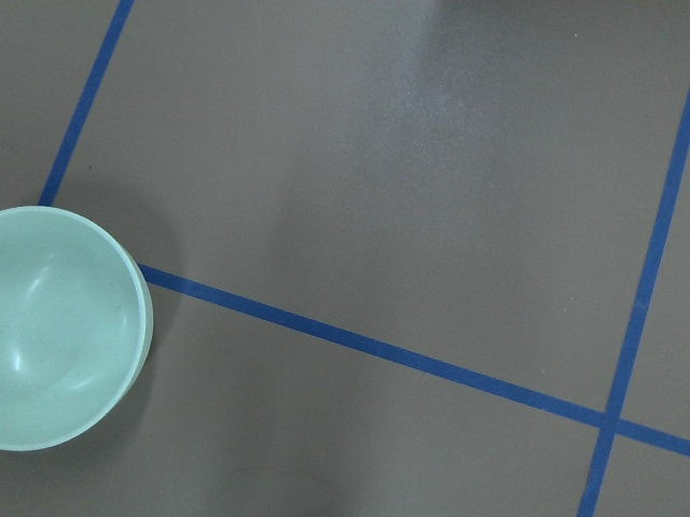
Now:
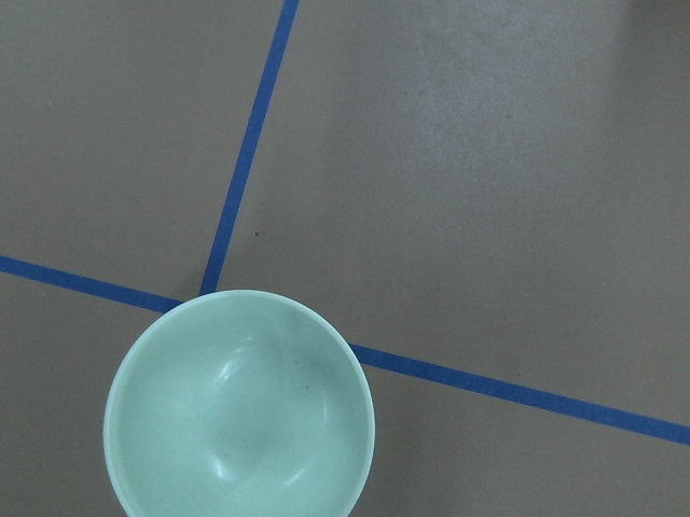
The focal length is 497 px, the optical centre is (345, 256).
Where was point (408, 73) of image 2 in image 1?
[241, 34]
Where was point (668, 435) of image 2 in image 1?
[428, 368]
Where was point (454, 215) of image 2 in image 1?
[267, 165]
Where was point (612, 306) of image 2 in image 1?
[394, 254]
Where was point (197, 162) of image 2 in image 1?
[43, 97]
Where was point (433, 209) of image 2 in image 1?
[250, 158]
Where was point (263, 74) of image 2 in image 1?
[111, 23]
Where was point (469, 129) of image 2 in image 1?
[289, 89]
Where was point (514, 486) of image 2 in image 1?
[292, 403]
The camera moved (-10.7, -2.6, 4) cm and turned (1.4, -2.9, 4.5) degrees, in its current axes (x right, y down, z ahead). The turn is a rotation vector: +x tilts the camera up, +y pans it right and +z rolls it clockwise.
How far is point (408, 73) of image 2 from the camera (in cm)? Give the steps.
Same point in image 1: (241, 34)
Lens distortion: small
Without the rotation = (241, 34) rotated by (-1.4, 2.9, -4.5) degrees = (252, 58)
Shift in x = 252 − 408 = -156 px
Pixels from centre = 252 − 345 = -93 px
Depth = (focal length × move right − pixels from centre × move ahead) / shift = (497 × (-10.7) − (-93) × 4) / (-156) = (-5317.9 − (-372)) / (-156) = -4945.9 / (-156) = 31.7 cm
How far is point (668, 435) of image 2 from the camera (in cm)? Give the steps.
Same point in image 1: (428, 368)
Lens distortion: small
Without the rotation = (428, 368) rotated by (-1.4, 2.9, -4.5) degrees = (464, 374)
Shift in x = 464 − 668 = -204 px
Pixels from centre = 464 − 345 = 119 px
Depth = (focal length × move right − pixels from centre × move ahead) / shift = (497 × (-10.7) − 119 × 4) / (-204) = (-5317.9 − 476) / (-204) = -5793.9 / (-204) = 28.4 cm
